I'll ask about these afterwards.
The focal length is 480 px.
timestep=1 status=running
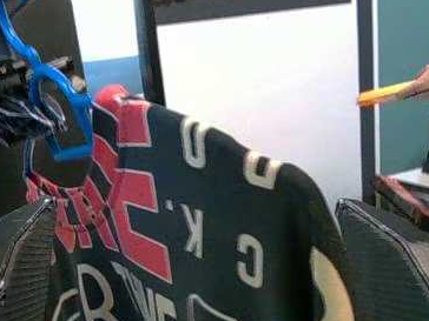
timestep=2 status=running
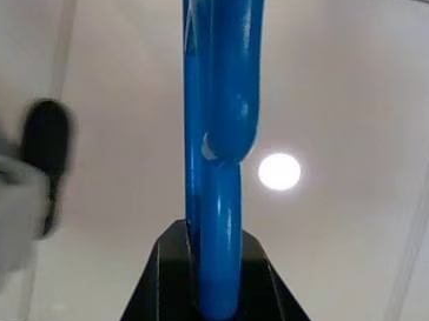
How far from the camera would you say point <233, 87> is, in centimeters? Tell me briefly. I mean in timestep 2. The scene depth at point <233, 87> is 6.2 centimeters.
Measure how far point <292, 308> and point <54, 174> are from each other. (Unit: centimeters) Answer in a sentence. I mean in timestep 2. Measured point to point, point <292, 308> and point <54, 174> are 58.1 centimeters apart.
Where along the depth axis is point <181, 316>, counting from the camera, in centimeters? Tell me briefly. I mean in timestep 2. Point <181, 316> sits 7.3 centimeters from the camera.
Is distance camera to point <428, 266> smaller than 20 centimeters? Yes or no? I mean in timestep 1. yes
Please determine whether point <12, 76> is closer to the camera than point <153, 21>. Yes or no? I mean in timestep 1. yes
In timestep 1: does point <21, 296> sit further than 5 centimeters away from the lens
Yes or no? yes
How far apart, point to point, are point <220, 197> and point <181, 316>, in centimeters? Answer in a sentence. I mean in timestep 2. The direct distance between point <220, 197> and point <181, 316> works out to 2.0 centimeters.
